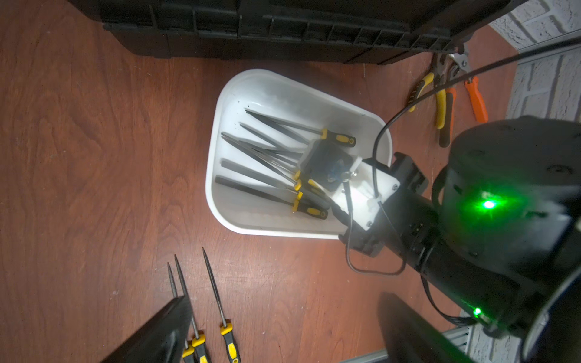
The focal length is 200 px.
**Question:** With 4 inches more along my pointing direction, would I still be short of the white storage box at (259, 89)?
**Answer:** Yes

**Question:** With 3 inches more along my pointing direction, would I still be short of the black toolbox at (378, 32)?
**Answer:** Yes

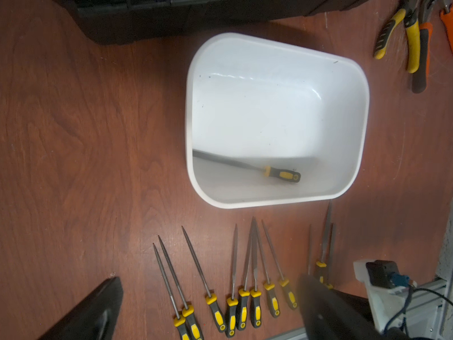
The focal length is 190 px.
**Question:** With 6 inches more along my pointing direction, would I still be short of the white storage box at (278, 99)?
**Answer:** Yes

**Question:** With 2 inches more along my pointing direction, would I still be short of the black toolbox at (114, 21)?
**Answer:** Yes

